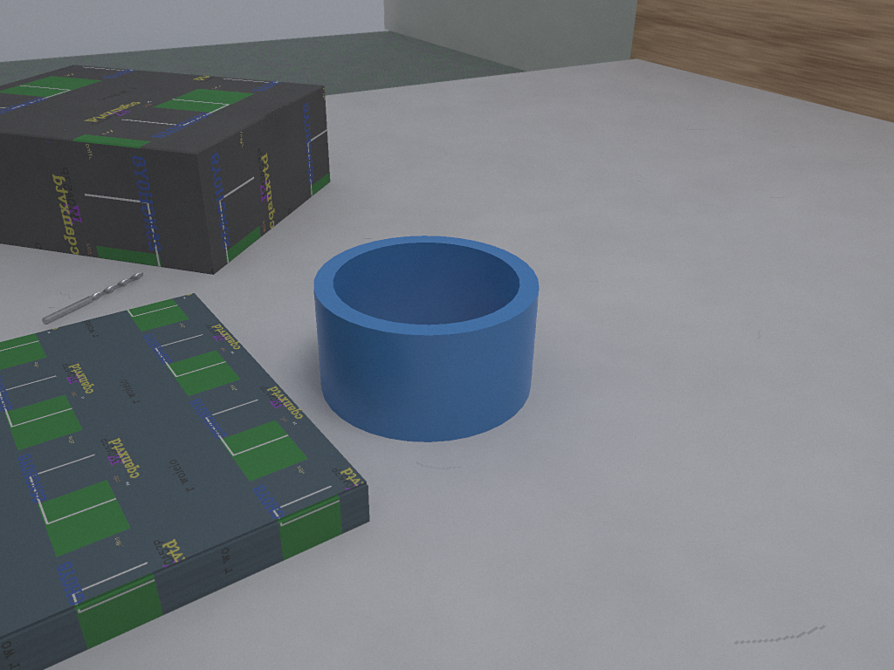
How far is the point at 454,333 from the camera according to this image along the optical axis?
28.2 cm

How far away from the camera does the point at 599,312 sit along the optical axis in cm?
40.0

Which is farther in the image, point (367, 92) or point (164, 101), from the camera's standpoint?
point (367, 92)

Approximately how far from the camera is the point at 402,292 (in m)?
0.36

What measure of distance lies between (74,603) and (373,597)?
3.27 inches

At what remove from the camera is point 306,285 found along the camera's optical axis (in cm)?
42.1

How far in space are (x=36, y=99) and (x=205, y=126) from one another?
0.435 ft

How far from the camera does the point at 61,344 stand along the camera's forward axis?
1.089 feet

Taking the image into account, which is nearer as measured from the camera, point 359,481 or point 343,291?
point 359,481

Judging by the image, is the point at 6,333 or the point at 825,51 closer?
the point at 6,333

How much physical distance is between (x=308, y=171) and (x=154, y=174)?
0.13 m

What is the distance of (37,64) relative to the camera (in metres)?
4.07

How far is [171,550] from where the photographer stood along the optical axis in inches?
9.10

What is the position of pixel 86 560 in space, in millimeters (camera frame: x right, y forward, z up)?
(-104, 227, -65)

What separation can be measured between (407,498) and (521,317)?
3.15 inches

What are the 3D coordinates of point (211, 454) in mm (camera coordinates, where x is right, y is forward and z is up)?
(-81, 270, -41)

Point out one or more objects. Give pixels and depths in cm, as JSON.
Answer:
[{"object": "box", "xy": [155, 163], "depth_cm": 40.6}]

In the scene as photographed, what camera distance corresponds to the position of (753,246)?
1.565 feet
